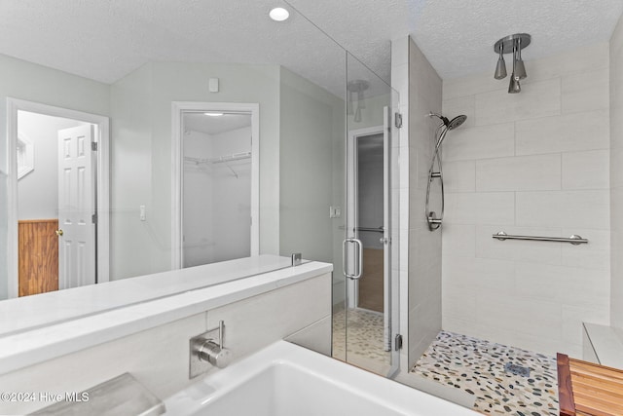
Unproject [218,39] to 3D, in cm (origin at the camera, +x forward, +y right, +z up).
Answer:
(111, -33, 60)

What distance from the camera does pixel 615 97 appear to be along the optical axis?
2004 mm

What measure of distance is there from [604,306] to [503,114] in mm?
1577

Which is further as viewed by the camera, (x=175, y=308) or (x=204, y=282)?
(x=204, y=282)

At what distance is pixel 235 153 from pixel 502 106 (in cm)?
242

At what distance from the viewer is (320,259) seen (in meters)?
1.42

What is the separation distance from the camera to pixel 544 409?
1728 mm

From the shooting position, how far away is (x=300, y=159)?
1.42 m

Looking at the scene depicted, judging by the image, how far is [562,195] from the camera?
2.32m

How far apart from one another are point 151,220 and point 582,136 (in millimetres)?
2836

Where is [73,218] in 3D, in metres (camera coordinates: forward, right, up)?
(0.72, -0.56, -0.03)

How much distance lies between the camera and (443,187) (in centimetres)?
280

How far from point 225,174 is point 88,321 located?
0.57m

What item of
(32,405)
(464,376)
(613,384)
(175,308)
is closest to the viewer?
(32,405)

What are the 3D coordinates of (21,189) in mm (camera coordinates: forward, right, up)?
(663, -622, 40)

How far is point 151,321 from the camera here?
2.30 feet

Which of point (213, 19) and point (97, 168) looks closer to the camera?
point (97, 168)

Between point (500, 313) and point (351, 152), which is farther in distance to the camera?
point (500, 313)

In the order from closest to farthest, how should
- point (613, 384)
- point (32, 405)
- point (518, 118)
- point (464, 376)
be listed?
point (32, 405) → point (613, 384) → point (464, 376) → point (518, 118)

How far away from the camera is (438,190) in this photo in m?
2.65

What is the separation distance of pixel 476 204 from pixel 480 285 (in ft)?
2.30

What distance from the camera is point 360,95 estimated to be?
1797 millimetres
